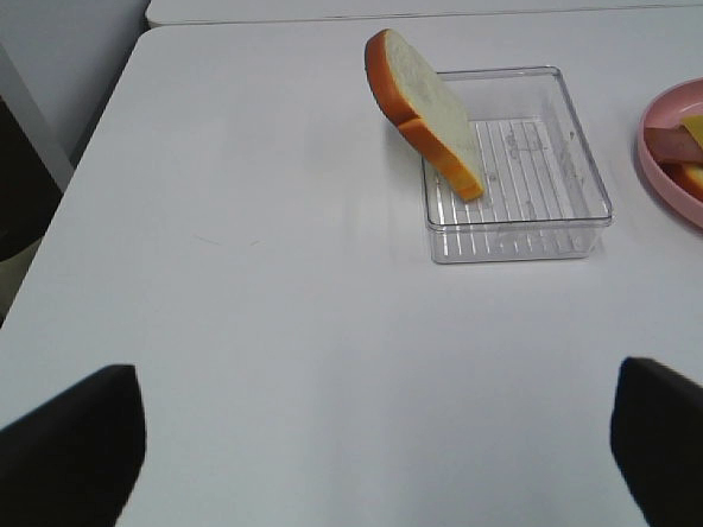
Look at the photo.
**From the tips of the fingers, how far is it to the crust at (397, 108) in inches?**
13.1

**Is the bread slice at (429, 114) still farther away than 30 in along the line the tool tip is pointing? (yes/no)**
no

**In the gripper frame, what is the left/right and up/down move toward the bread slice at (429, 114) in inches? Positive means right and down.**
(+1.7, -0.4)

